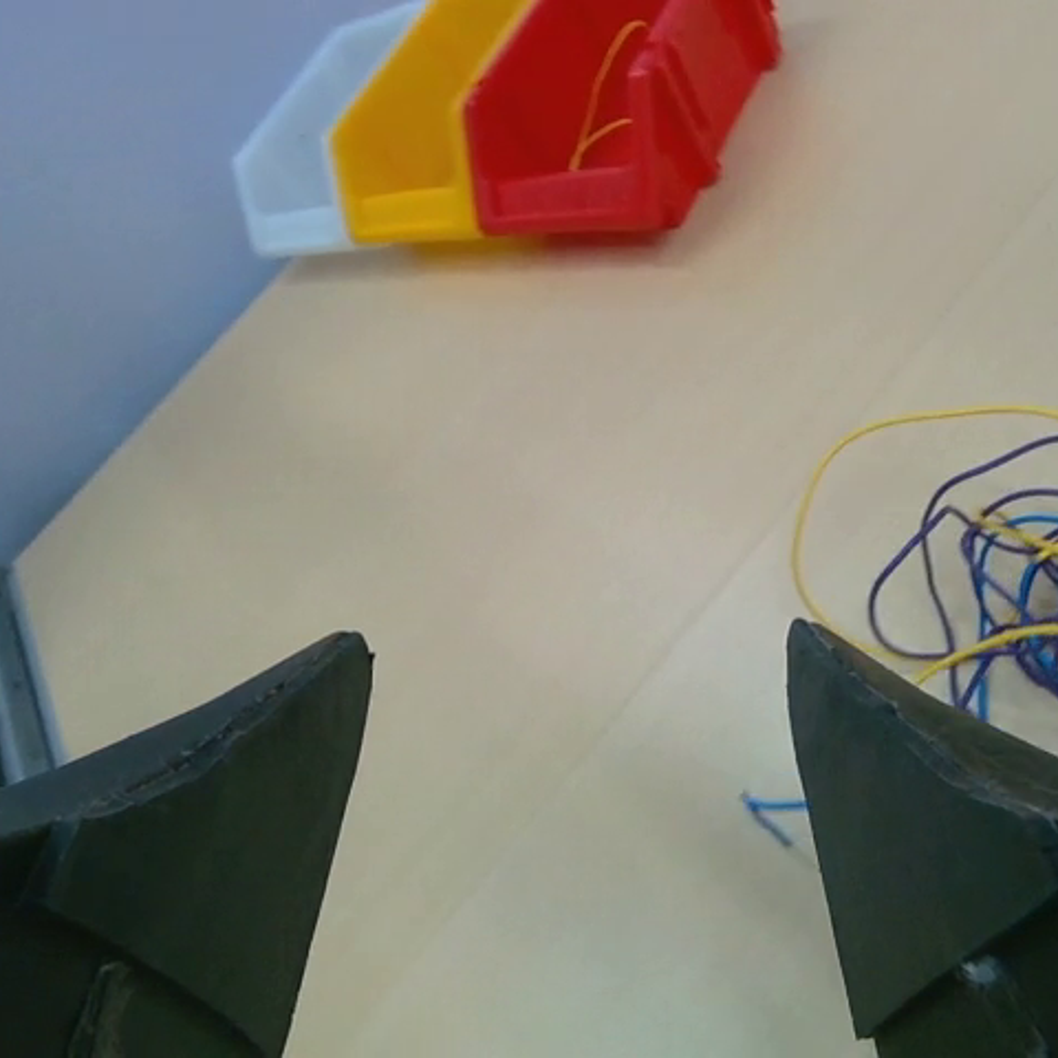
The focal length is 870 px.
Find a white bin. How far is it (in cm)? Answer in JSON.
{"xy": [285, 181], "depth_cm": 62.9}
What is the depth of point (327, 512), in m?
0.464
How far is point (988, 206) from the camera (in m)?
0.351
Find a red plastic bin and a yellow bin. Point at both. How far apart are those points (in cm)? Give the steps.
Red plastic bin: at (677, 82), depth ≈ 41.5 cm
Yellow bin: at (397, 142), depth ≈ 56.3 cm
Difference in the image plane ≈ 17.4 cm
Depth difference = 56.3 - 41.5 = 14.8 cm
Straight-line distance = √(difference in the image plane² + depth difference²) = √(17.4² + 14.8²) = 22.8 cm
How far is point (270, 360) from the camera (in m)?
0.595
